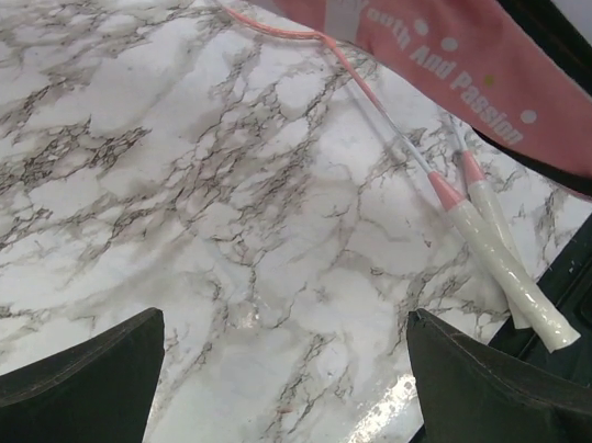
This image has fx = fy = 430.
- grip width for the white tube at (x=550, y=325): 1.0 in
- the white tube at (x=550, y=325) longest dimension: 6.3 in
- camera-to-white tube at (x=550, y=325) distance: 14.9 in
